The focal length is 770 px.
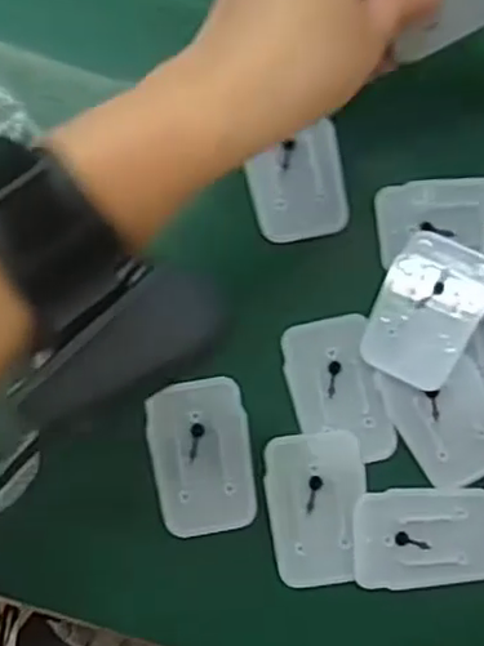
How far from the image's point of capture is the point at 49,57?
37.5 cm

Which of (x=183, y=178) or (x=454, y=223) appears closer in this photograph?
(x=183, y=178)

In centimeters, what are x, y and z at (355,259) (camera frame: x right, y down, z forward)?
(5.5, -3.1, 37.4)

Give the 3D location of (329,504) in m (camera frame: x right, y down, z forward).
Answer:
(0.041, 0.085, 0.362)

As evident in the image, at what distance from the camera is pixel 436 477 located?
36.9cm

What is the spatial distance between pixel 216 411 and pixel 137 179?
0.521 feet

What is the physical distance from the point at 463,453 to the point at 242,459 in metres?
0.105

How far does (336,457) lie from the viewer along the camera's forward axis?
364 millimetres

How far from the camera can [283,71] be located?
245mm

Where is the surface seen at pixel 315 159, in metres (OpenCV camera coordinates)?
(0.036, -0.080, 0.372)

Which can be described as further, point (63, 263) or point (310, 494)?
point (310, 494)

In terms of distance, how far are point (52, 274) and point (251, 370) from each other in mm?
151

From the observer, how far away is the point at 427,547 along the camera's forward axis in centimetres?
36.3

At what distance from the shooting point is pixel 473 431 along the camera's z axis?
364mm

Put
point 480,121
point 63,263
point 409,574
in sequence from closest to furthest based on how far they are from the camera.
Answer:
point 63,263 → point 409,574 → point 480,121

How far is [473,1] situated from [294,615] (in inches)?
12.97

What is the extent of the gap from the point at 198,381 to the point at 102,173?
155 mm

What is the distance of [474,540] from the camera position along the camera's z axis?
36.6 cm

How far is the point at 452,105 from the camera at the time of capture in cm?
42.6

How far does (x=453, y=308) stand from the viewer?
14.16 inches

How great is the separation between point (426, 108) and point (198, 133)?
232mm

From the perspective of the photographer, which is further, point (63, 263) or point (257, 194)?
point (257, 194)

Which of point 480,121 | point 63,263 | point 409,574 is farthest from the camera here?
point 480,121
